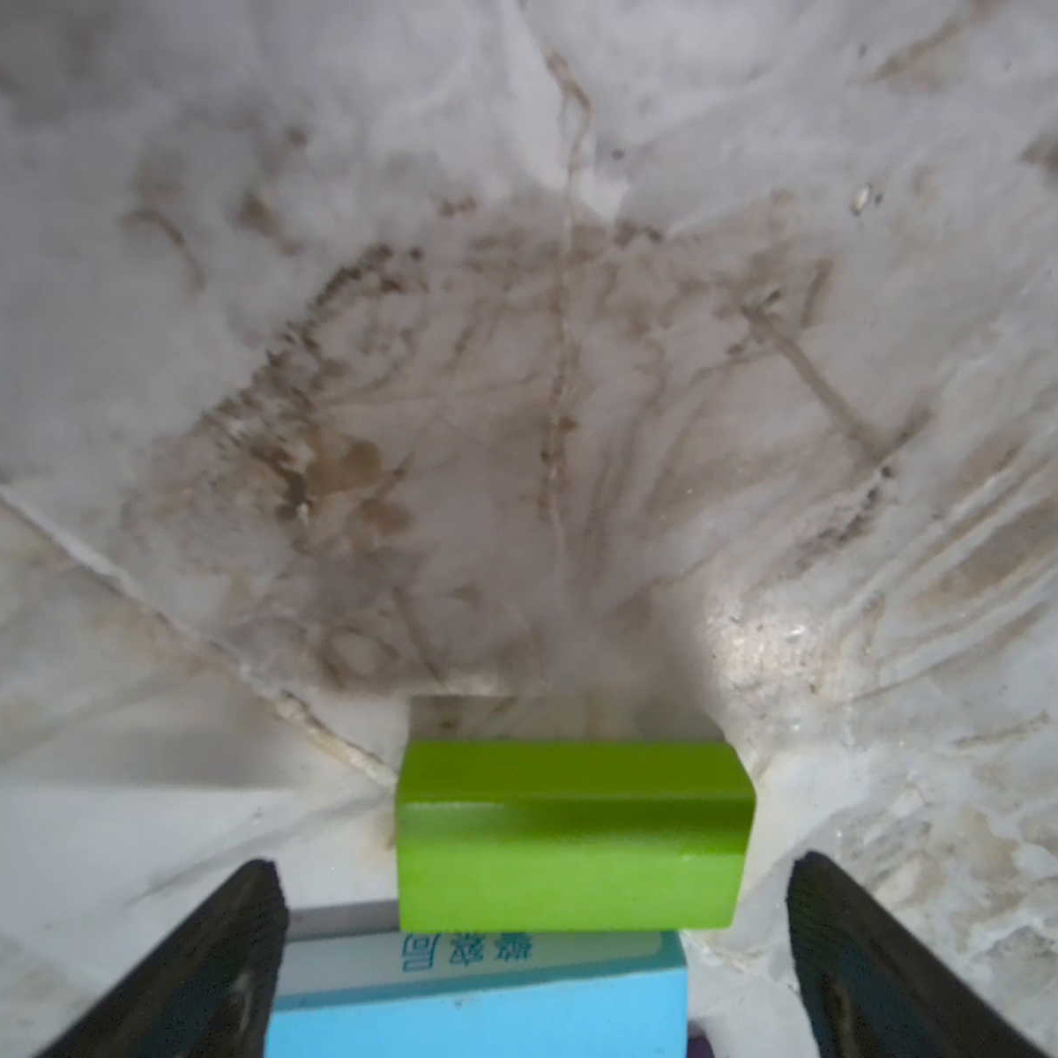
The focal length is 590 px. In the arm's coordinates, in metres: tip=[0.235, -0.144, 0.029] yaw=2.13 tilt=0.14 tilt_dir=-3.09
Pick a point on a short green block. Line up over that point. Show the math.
Short green block: at (571, 835)
Spot straight below the gripper: (533, 858)
Error right in the picture ≈ 0.006 m
Error up in the picture ≈ 0.004 m
Picture right, in the arm's axes = (cos(yaw), sin(yaw)) = (cos(2.13), sin(2.13)) = (-0.531, 0.848)
Picture up, in the arm's axes = (-sin(yaw), cos(yaw)) = (-0.848, -0.531)
Move = error right * picture right + error up * picture up = 0.006 * (-0.531, 0.848) + 0.004 * (-0.848, -0.531) = (-0.007, 0.003) m
New position = tip + move = (0.235, -0.144) + (-0.007, 0.003) = (0.228, -0.141) m
Length of the move = sqrt((-0.007)^2 + 0.003^2) = 0.008 m
Lined up to begin with (within 0.02 m)? 0.008 < 0.02, so yes
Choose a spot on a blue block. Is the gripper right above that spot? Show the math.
Blue block: at (479, 1009)
Spot straight below the gripper: (533, 858)
Error right in the picture ≈ -0.011 m
Error up in the picture ≈ -0.034 m
Picture right, in the arm's axes = (cos(yaw), sin(yaw)) = (cos(2.13), sin(2.13)) = (-0.531, 0.848)
Picture up, in the arm's axes = (-sin(yaw), cos(yaw)) = (-0.848, -0.531)
Move = error right * picture right + error up * picture up = -0.011 * (-0.531, 0.848) + (-0.034) * (-0.848, -0.531) = (0.035, 0.009) m
New position = tip + move = (0.235, -0.144) + (0.035, 0.009) = (0.270, -0.135) m
Length of the move = sqrt(0.035^2 + 0.009^2) = 0.036 m
Lined up (within 0.02 m)? 0.036 >= 0.02, so no
